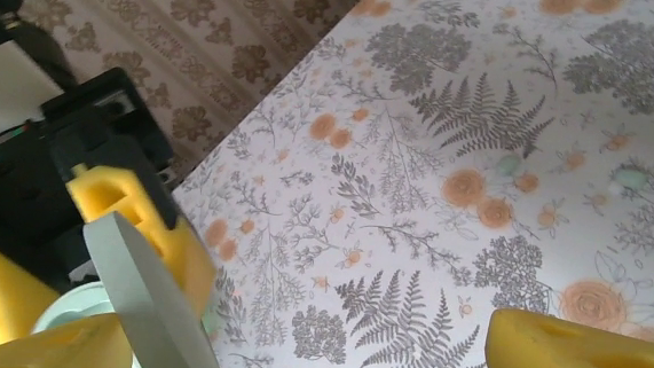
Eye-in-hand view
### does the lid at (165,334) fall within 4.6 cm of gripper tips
yes

